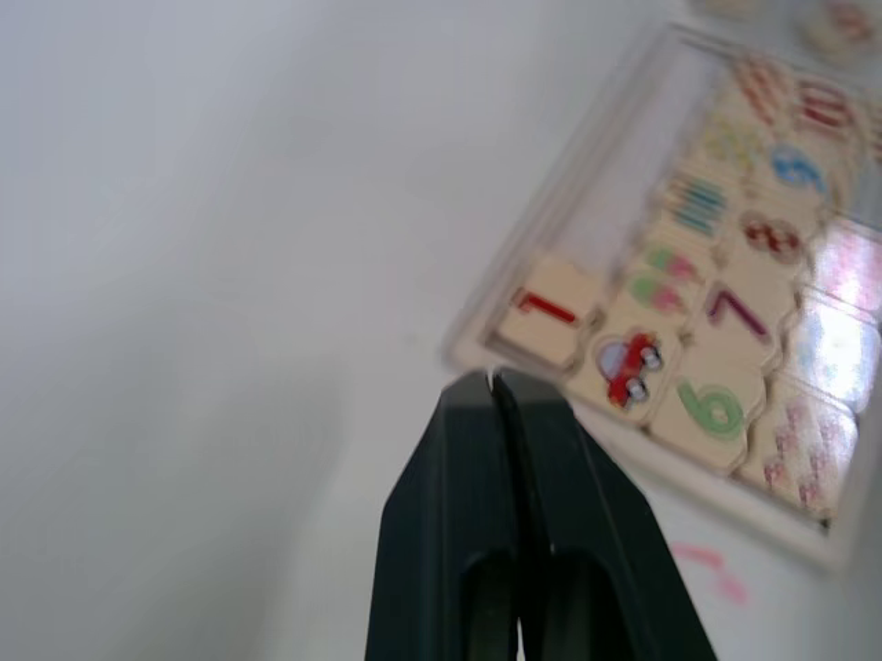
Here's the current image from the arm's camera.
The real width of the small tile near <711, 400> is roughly 0.025 m.
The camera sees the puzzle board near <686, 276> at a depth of 0.177 m.
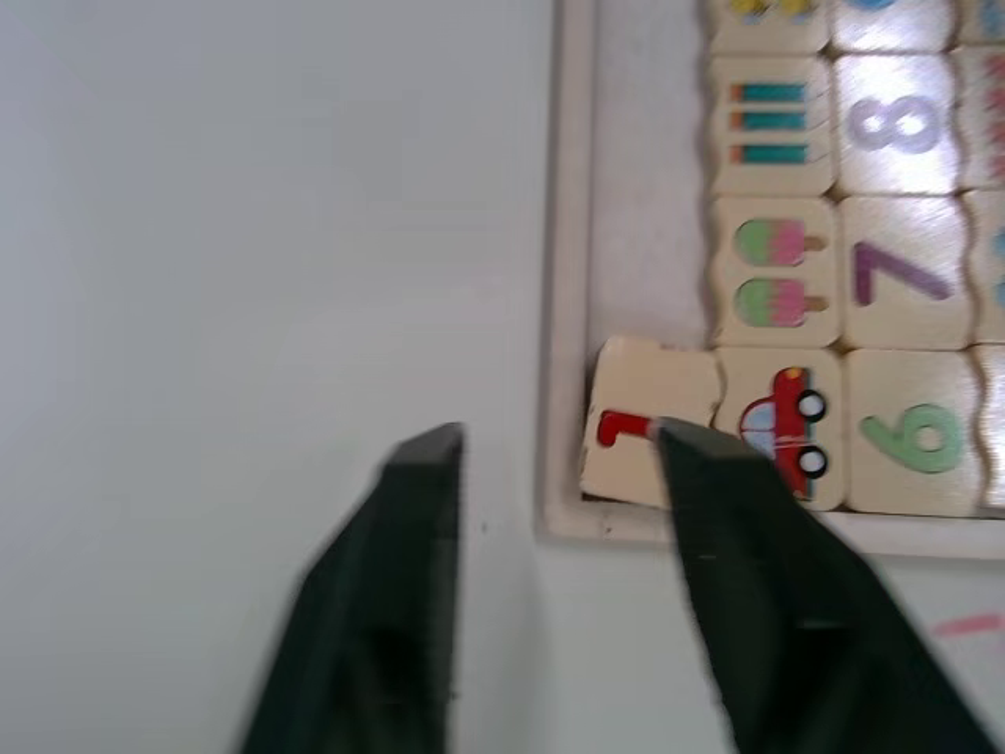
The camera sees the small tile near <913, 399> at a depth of 0.133 m.
